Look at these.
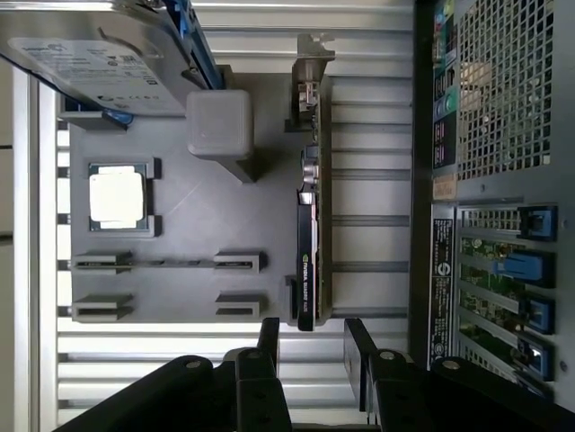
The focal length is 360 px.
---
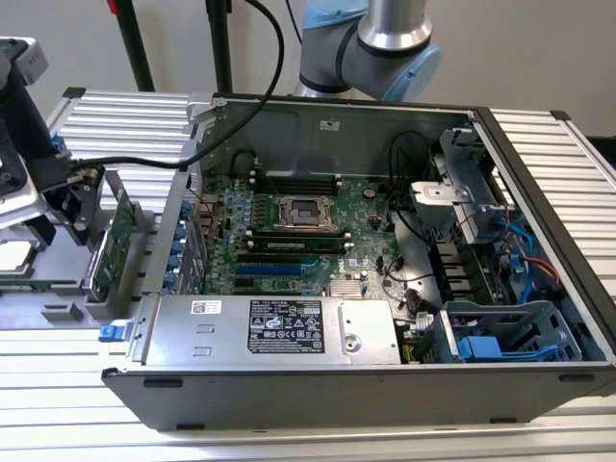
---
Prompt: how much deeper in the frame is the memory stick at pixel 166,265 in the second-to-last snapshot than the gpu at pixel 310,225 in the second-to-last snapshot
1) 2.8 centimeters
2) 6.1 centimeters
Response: 2)

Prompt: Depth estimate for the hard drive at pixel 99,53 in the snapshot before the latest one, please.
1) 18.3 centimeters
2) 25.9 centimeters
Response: 1)

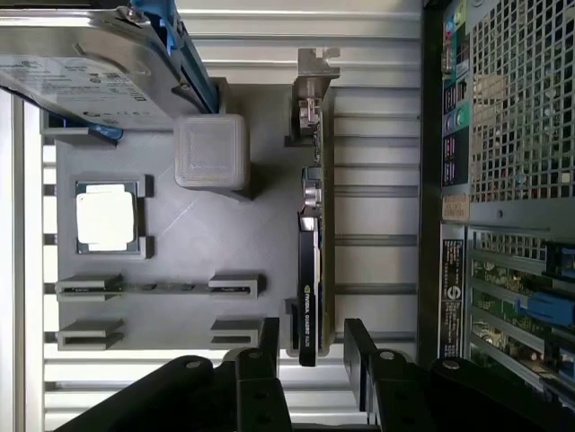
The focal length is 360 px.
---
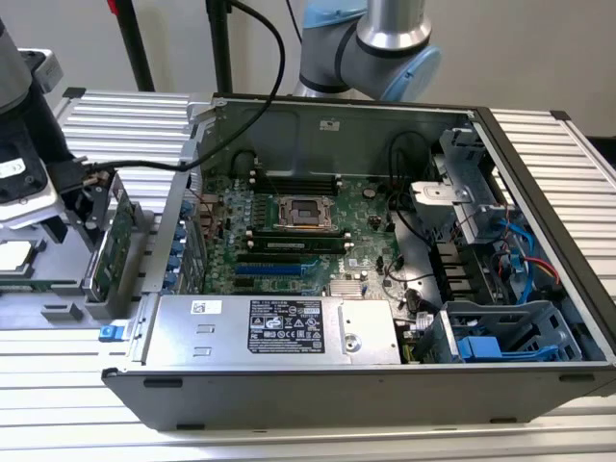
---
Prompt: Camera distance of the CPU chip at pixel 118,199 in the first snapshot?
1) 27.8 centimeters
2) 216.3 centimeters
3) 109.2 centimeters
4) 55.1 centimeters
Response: 1)

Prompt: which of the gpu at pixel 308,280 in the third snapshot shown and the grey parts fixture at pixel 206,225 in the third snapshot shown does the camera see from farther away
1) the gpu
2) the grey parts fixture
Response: 2)

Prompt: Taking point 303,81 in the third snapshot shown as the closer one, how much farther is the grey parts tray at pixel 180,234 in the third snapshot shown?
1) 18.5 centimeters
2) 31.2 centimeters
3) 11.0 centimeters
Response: 3)

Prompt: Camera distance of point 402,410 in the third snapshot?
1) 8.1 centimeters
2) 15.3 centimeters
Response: 1)

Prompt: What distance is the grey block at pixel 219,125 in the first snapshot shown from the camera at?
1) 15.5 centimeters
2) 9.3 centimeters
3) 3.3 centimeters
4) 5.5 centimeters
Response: 1)

